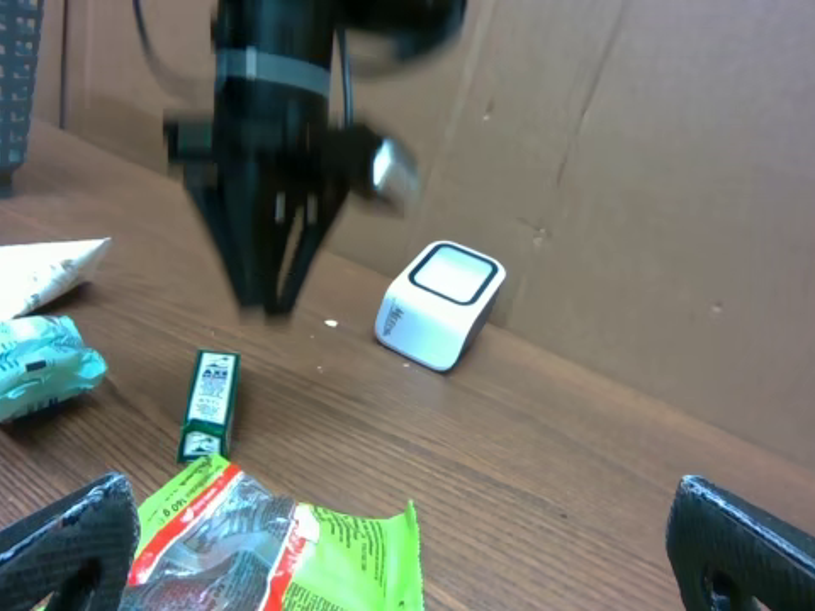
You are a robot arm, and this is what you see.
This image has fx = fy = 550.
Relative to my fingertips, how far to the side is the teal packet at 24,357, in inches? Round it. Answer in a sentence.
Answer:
Measured sideways from the fingers, the position of the teal packet at 24,357 is 9 in to the left.
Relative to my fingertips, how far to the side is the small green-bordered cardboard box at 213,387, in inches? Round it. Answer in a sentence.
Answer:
Measured sideways from the fingers, the position of the small green-bordered cardboard box at 213,387 is 5 in to the left.
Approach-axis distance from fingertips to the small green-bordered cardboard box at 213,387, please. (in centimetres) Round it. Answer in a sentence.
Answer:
Looking down the gripper's axis, the fingertips are behind the small green-bordered cardboard box at 213,387 by 24 cm.
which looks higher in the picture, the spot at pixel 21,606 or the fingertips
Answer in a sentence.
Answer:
The fingertips are higher in the picture.
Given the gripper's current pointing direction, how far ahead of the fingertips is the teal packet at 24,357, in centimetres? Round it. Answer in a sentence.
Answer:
The remaining forward travel before the fingers are even with the teal packet at 24,357 is 20 cm.
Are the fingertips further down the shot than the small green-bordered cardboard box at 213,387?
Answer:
Yes.
